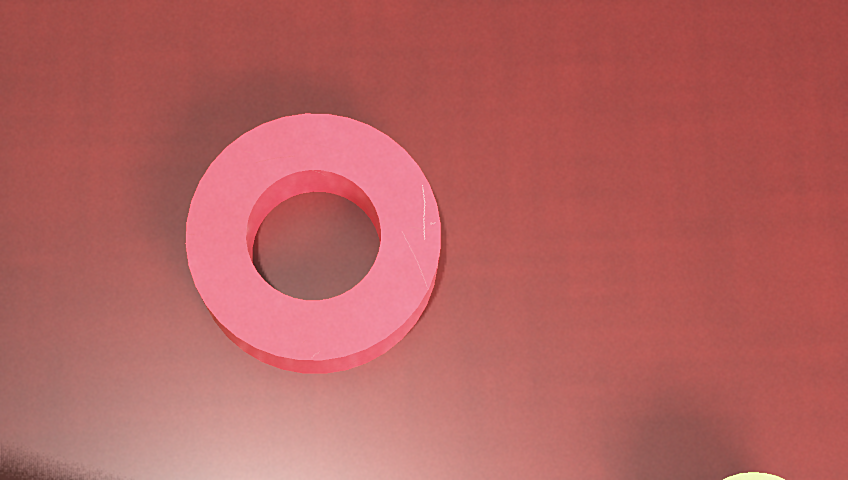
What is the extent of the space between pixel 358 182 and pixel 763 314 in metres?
0.106

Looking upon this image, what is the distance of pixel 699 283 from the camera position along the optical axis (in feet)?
1.314

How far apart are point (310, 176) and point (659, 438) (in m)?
0.106

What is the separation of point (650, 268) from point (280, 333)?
0.095 meters

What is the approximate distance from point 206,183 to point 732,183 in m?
0.132

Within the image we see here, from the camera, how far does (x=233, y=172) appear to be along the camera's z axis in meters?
0.385

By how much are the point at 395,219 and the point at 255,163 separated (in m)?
0.036

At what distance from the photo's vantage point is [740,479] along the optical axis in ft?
1.173

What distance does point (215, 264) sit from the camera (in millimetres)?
379

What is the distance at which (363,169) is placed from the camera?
15.18 inches

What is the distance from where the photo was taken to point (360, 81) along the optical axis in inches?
16.19

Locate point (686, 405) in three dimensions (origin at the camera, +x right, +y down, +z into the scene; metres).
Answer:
(0.064, 0.040, 0.393)

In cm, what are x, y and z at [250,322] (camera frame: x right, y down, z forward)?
(-4.1, 1.9, 37.6)

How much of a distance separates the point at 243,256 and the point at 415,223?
0.041m

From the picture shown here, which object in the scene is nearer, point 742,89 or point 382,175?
point 382,175

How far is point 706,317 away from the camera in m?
0.399

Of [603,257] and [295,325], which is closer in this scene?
[295,325]

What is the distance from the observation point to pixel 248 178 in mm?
384

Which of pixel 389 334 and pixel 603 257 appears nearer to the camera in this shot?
pixel 389 334

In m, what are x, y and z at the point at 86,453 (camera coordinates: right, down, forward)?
(-0.081, 0.051, 0.386)

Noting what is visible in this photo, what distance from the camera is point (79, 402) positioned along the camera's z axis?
1.277 ft
